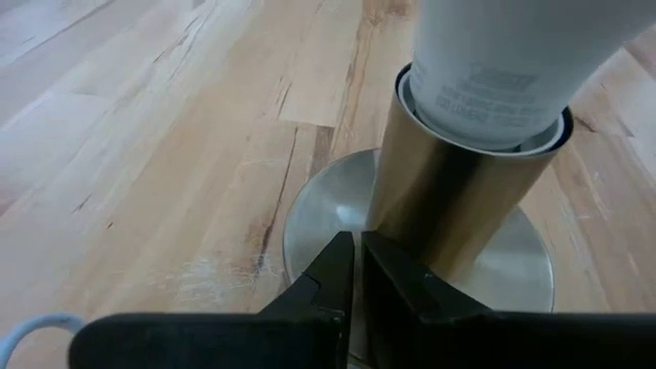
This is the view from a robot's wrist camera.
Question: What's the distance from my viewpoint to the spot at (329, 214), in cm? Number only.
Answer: 13.0

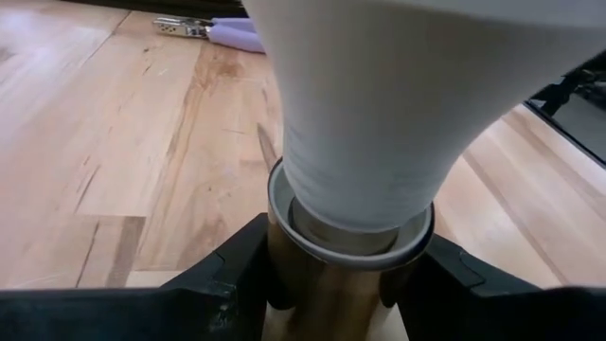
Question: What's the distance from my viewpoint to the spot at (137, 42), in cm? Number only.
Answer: 24.8

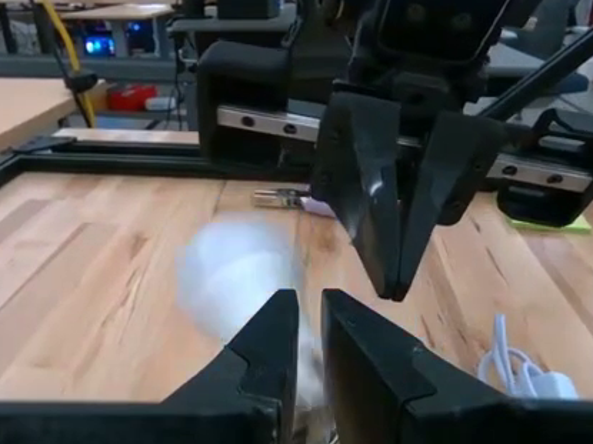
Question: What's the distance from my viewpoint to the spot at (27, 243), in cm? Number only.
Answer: 41.9

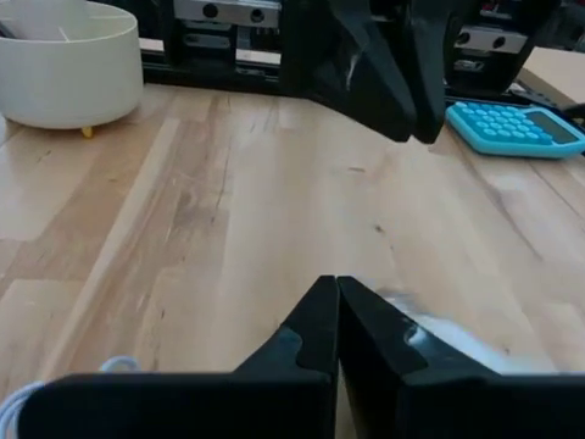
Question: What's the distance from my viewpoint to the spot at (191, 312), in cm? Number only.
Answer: 25.5

